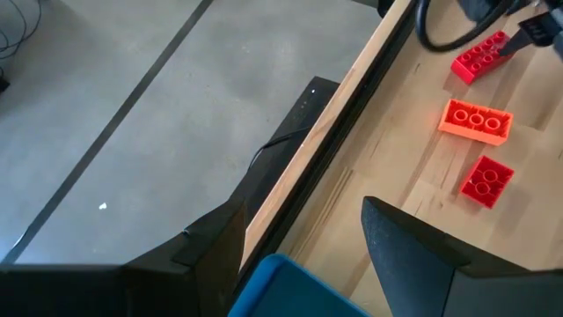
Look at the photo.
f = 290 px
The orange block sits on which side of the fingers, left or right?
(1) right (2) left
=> 1
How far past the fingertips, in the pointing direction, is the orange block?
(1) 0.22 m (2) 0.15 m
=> 1
